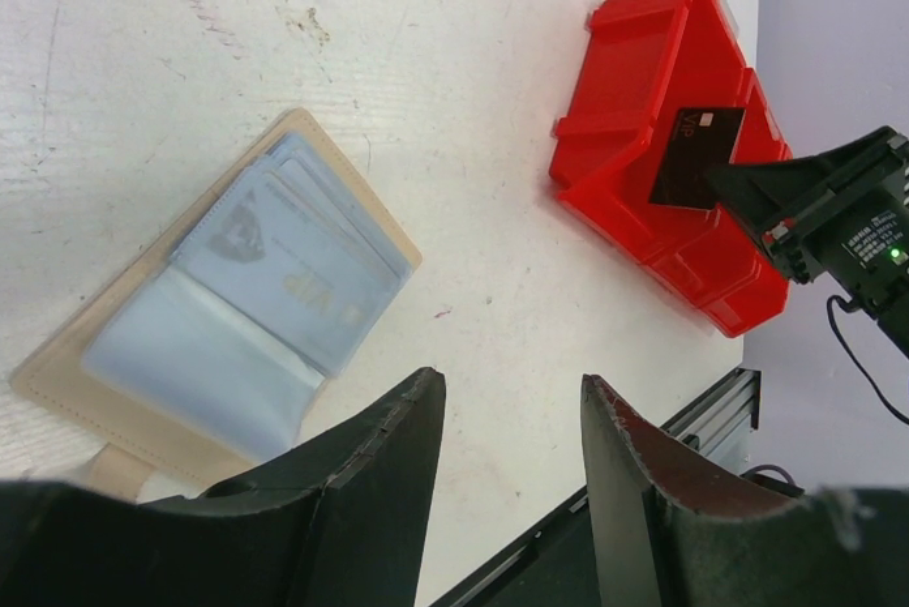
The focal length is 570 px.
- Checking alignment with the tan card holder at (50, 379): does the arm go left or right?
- Looks like left.
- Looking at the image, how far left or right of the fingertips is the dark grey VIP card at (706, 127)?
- That's 137 millimetres to the right.
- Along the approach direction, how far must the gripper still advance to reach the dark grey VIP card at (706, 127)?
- About 306 millimetres, forward only.
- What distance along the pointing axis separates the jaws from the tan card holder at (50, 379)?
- 30 millimetres more.
